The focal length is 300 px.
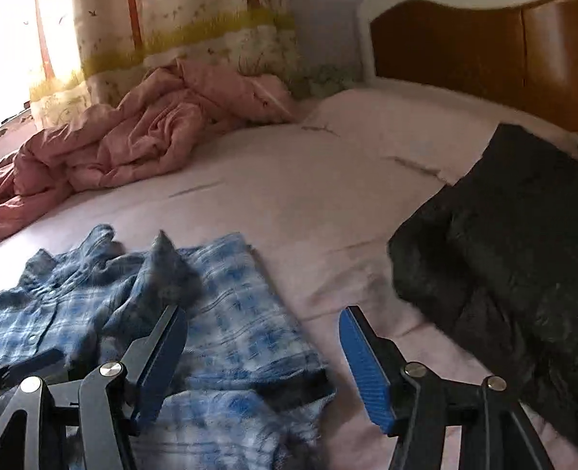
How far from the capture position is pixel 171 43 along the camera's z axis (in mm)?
907

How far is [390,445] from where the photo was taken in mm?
145

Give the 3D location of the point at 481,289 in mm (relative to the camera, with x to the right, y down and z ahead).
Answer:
(151, 42, 194)

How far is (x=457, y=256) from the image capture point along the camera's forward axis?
0.220 meters

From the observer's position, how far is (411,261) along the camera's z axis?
0.248 metres

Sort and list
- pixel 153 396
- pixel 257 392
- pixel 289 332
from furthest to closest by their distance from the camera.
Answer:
pixel 289 332 → pixel 257 392 → pixel 153 396

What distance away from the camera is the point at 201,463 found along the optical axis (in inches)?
5.46

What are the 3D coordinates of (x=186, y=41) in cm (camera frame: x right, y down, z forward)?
(-37.6, -74.5, 91.2)

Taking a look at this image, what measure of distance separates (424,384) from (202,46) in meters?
1.218

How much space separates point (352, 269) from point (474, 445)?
247mm

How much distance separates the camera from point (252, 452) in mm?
137

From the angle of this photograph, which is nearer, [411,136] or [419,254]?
[419,254]

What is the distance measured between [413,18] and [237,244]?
41.22 inches

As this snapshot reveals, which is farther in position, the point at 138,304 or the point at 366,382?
the point at 138,304

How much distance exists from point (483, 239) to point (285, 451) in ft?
0.656

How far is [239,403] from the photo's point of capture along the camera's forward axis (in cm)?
16.1

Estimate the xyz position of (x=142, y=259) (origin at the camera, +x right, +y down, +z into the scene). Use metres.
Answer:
(-0.194, 0.033, 0.359)

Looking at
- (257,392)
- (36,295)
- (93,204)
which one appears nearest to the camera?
(257,392)

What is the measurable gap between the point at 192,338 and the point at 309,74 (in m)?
1.259

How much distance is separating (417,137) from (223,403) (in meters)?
0.498

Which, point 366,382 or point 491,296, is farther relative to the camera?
point 491,296

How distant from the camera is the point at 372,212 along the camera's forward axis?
0.385 meters

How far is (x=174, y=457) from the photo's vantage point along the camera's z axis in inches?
5.55
